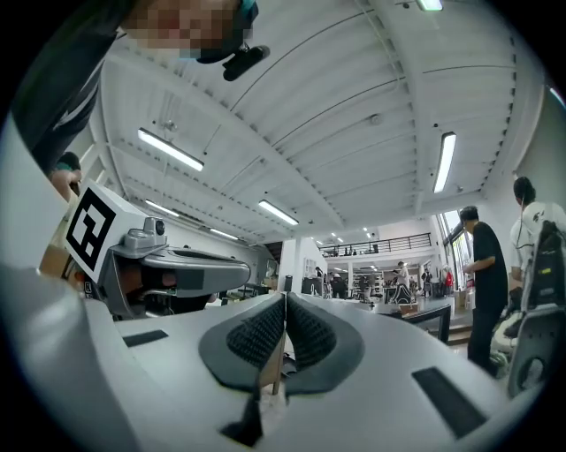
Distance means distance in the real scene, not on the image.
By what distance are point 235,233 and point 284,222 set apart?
7.202 ft

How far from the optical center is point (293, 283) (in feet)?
13.49

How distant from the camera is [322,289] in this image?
4251 mm

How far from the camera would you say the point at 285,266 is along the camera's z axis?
16.105ft

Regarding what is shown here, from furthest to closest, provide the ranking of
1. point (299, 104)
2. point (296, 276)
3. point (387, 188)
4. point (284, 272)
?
point (284, 272)
point (296, 276)
point (387, 188)
point (299, 104)

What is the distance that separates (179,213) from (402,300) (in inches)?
268.35

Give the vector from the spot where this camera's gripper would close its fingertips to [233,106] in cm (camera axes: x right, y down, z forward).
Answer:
(-64.0, -155.6, 115.8)

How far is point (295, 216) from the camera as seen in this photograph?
151.58 inches

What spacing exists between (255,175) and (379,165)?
221.0cm

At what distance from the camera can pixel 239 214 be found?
161.16 inches

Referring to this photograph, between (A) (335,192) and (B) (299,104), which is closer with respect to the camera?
(B) (299,104)

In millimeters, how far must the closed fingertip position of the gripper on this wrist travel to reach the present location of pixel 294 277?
4371

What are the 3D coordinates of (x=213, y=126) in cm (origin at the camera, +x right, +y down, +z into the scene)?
(-104.0, -144.6, 151.8)

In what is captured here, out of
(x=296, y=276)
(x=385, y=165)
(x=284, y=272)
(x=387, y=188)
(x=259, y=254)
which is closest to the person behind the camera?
(x=385, y=165)

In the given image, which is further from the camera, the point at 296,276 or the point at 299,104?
the point at 296,276

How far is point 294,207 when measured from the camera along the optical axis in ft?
11.14

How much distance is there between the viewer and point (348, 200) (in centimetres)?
283.5

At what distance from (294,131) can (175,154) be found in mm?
1839

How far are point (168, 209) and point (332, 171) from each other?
526.6cm

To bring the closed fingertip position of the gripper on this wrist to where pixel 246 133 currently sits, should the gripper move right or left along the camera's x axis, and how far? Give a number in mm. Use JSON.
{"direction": "left", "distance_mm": 528}

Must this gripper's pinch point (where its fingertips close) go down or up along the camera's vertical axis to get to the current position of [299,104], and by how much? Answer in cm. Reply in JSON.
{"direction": "up", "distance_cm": 146.8}

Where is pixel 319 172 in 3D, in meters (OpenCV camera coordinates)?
(0.583, -0.953, 2.199)

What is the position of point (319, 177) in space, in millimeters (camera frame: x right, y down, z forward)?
(609, -898, 2313)

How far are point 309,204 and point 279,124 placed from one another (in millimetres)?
1969

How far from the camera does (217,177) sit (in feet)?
8.48

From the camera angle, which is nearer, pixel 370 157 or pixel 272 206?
pixel 370 157

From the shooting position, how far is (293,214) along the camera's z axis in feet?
12.23
